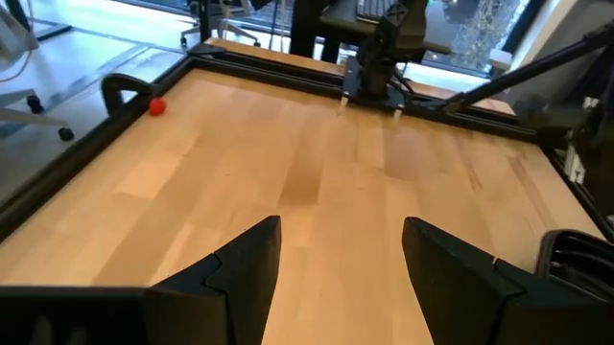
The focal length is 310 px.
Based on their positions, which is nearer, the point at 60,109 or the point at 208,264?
the point at 208,264

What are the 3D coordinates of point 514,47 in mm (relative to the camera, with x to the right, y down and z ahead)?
(2119, -1327, 3177)

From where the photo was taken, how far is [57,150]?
5.141 ft

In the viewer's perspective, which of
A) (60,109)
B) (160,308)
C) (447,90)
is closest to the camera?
(160,308)

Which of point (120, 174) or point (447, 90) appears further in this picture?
point (447, 90)

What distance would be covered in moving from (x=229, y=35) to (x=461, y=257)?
2.849m

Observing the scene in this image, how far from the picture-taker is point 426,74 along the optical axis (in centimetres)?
290.7

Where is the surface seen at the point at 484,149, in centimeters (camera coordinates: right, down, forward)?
(32.1, -4.9, 56.9)

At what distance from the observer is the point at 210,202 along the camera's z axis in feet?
1.224

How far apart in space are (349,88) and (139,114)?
0.376m

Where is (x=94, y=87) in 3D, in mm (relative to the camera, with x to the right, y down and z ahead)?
(-1431, -584, 2039)

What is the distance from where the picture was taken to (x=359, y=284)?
32.6cm

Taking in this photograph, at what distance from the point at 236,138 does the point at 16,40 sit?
5.151 feet

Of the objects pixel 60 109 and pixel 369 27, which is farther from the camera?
pixel 60 109

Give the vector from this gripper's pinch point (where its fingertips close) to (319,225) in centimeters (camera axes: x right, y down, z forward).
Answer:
(0.2, 4.1, 26.5)

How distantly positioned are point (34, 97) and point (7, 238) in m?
2.046

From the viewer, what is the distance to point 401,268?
348 millimetres

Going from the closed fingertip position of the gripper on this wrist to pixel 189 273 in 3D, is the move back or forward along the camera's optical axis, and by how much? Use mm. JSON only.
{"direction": "back", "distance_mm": 44}

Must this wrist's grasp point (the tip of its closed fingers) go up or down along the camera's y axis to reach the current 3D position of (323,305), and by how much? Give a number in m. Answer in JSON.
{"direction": "down", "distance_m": 0.108}

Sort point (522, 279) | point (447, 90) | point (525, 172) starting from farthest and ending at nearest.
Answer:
point (447, 90) > point (525, 172) > point (522, 279)

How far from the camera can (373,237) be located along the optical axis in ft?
1.233

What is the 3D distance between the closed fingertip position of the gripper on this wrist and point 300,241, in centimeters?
25.1

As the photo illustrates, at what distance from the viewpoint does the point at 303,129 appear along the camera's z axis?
20.50 inches

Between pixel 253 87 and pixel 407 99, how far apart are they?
30.4cm

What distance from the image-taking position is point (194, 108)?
51.5 centimetres

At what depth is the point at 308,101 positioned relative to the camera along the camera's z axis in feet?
1.954

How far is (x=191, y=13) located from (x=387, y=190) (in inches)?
126.22
